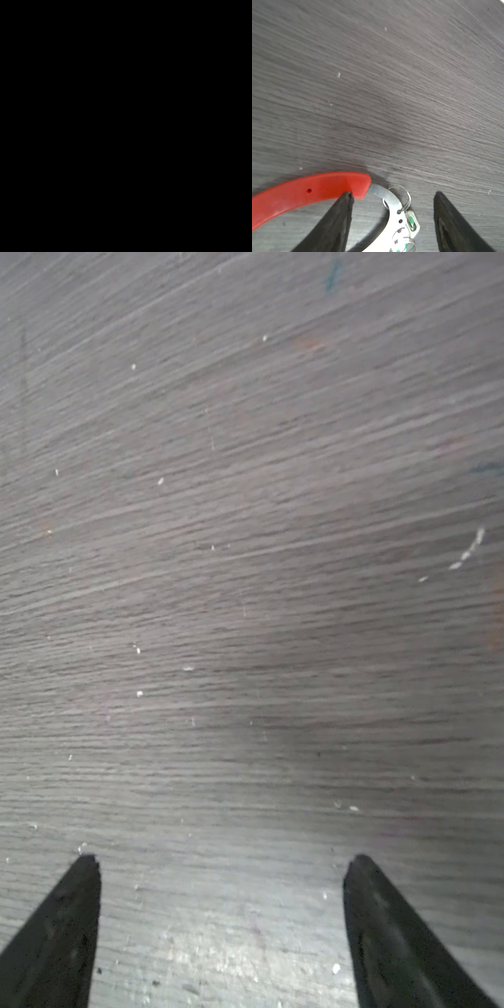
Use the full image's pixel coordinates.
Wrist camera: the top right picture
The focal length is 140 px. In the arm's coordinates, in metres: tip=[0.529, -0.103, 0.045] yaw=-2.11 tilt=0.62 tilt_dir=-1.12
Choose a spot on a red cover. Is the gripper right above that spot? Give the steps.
Red cover: pixel (302, 196)
Going straight down, the gripper lands at: (378, 186)
Error right in the picture ≈ -0.055 m
Error up in the picture ≈ 0.003 m
Picture right, in the arm's axes = (cos(yaw), sin(yaw)) = (cos(-2.11), sin(-2.11)) = (-0.513, -0.858)
Picture up, in the arm's axes = (-sin(yaw), cos(yaw)) = (0.858, -0.513)
Move = error right × picture right + error up × picture up = -0.055 × (-0.513, -0.858) + 0.003 × (0.858, -0.513) = (0.031, 0.046) m
New position = tip + move = (0.529, -0.103) + (0.031, 0.046) = (0.560, -0.057) m
Distance to move = √(0.031² + 0.046²) = 0.055 m
Lined up (within 0.02 m)? 0.055 ≥ 0.02, so no
